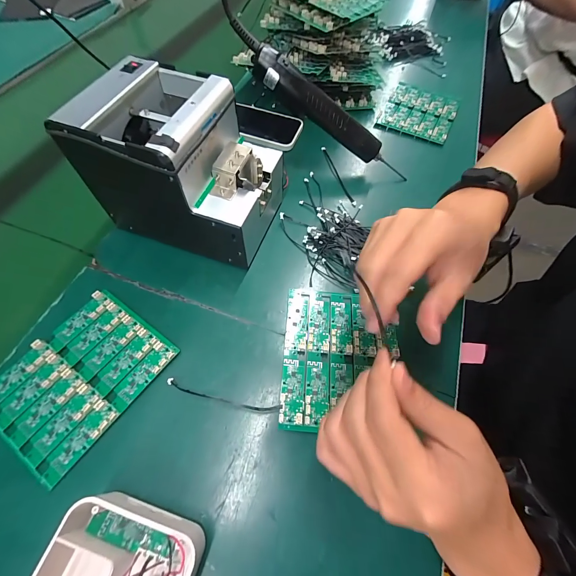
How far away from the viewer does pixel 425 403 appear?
0.585 ft

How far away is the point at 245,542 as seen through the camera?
23.7cm

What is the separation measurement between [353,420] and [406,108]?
0.549 m

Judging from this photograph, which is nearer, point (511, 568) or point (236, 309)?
point (511, 568)

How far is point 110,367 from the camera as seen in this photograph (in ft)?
0.956

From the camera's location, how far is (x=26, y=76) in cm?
53.7

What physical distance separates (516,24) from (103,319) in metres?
1.183

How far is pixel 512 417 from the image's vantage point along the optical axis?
1.023 ft

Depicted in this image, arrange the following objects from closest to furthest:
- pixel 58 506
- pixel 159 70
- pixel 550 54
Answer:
pixel 58 506 < pixel 159 70 < pixel 550 54

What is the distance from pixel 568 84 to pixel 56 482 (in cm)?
128.1

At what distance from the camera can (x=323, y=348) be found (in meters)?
0.307

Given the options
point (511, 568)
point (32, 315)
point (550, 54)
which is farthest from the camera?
point (550, 54)

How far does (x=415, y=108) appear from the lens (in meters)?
0.512

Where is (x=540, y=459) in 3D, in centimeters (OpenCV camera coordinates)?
(24.4, 16.6, 28.0)

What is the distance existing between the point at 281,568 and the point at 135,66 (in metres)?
0.479

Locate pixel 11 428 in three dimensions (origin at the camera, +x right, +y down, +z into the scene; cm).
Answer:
(-25.0, 12.8, 26.2)

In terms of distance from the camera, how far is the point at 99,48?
0.675m

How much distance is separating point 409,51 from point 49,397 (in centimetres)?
83.3

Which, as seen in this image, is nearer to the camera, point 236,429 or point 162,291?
point 236,429

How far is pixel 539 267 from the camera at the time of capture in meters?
1.198

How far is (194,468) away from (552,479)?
0.327 metres

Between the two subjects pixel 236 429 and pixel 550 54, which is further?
pixel 550 54

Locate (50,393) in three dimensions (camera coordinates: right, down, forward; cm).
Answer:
(-22.8, 10.1, 27.8)
